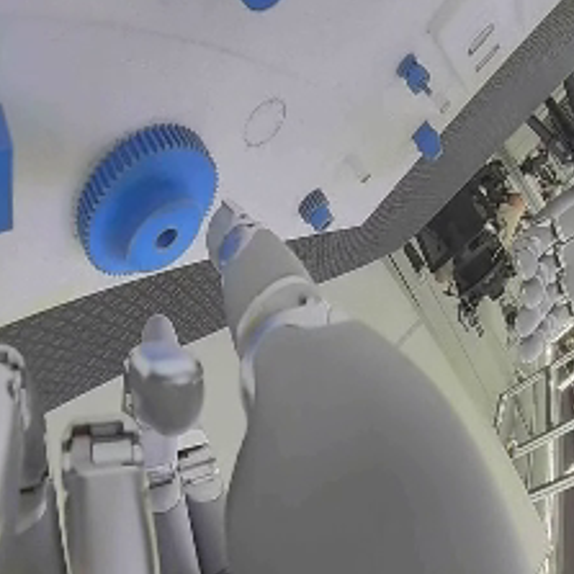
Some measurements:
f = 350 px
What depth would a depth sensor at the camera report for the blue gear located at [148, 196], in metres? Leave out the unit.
0.123
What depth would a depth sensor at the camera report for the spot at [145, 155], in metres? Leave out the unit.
0.118
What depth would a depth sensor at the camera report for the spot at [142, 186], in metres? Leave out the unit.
0.123
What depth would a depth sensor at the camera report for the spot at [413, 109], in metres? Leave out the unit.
0.264
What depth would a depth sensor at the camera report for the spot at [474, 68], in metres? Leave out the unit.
0.249
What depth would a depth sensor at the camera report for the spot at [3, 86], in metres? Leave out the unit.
0.072
